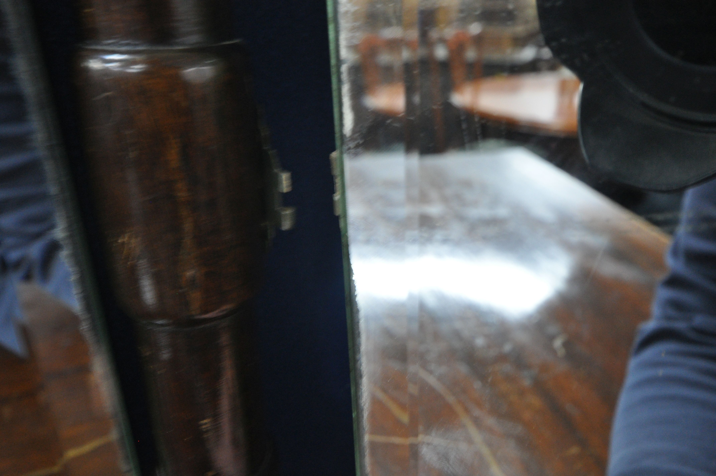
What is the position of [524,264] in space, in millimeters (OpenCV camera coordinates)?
(463, 75, 1425)

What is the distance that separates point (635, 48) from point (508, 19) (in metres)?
0.30

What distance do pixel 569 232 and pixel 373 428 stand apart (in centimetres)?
136

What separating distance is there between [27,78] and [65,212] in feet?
0.22

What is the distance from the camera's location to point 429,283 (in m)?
1.26

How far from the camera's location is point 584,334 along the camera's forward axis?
1.17 metres

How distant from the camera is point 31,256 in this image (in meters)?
0.28

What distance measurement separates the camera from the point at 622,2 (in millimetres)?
293

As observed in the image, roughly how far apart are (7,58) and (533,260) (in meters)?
1.39

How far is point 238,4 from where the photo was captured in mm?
318

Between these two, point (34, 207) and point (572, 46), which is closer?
point (34, 207)

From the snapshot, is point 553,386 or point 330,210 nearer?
point 330,210

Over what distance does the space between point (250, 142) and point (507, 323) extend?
1063 mm

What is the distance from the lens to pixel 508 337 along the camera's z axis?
3.75 feet

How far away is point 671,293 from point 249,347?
0.72m

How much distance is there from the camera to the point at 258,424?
0.29 m

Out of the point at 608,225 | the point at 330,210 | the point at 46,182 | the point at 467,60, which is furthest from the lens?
the point at 608,225

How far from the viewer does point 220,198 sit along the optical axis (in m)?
0.22

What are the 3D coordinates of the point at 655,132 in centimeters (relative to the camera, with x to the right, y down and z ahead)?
(19, -7, 33)

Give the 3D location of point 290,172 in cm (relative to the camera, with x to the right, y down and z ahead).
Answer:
(-5, -5, 37)

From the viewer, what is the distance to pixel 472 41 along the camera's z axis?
738mm

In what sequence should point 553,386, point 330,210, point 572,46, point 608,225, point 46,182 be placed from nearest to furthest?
point 46,182 < point 572,46 < point 330,210 < point 553,386 < point 608,225
